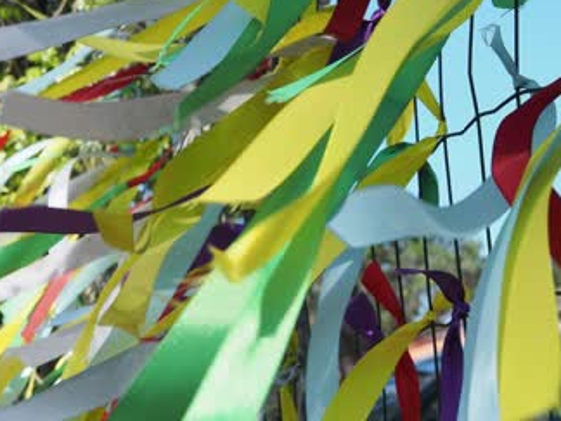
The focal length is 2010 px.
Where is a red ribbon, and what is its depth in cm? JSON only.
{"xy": [108, 84], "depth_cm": 205.6}
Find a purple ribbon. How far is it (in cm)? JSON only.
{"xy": [61, 219], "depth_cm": 158.0}
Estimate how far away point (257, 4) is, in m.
1.543
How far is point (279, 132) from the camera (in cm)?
147.2
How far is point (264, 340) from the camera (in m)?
1.358
